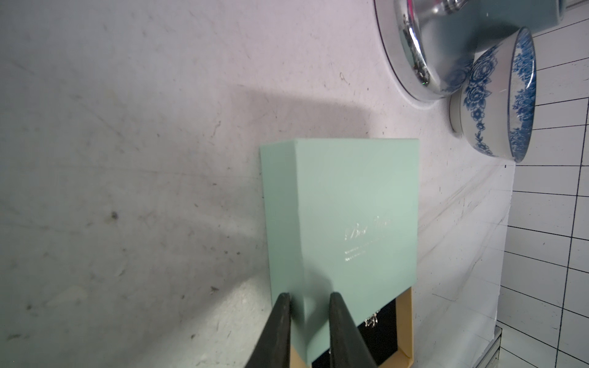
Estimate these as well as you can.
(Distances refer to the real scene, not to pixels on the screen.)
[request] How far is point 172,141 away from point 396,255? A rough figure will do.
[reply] Approximately 129mm.
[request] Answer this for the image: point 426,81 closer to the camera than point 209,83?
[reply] nope
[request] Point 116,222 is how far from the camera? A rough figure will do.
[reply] I'd estimate 75mm.
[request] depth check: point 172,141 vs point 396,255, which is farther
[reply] Point 396,255, it's more distant.
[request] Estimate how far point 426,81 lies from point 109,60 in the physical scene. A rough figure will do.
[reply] It's about 199mm.
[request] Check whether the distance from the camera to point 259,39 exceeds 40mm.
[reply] yep
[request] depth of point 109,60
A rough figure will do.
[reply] Somewhere near 71mm.
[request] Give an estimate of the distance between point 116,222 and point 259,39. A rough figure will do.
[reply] roughly 96mm
